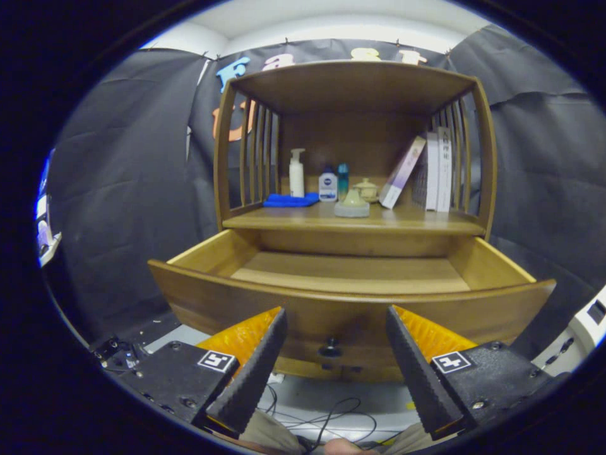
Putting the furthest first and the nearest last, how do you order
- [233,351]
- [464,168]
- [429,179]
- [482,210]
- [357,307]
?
1. [429,179]
2. [464,168]
3. [482,210]
4. [357,307]
5. [233,351]

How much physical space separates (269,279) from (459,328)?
13.80 inches

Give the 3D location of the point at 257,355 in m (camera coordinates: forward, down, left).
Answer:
(0.086, 0.074, 0.027)

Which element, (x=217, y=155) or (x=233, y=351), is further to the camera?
(x=217, y=155)

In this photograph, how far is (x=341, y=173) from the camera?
0.63m

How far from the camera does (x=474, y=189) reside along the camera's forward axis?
82.0 centimetres

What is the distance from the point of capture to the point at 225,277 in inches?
8.28

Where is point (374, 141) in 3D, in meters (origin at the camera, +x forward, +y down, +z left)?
(0.610, -0.337, -0.225)

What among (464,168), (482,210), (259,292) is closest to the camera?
(259,292)

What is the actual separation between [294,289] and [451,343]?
0.14 meters

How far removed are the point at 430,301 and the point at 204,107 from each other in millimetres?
1459

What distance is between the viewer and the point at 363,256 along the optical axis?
0.48m

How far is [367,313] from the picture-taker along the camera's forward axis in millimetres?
156

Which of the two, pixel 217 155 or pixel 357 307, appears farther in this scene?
pixel 217 155

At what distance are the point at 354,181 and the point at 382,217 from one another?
302 millimetres

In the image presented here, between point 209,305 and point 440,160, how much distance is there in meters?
0.60

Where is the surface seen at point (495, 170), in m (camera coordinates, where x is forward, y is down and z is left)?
(0.240, -0.130, -0.342)

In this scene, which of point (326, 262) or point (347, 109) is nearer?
point (326, 262)

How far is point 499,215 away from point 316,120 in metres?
0.94

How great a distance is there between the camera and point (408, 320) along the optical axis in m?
0.11

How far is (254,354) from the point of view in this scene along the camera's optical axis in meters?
0.09

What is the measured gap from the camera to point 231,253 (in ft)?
1.39

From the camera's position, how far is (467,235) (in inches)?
12.54
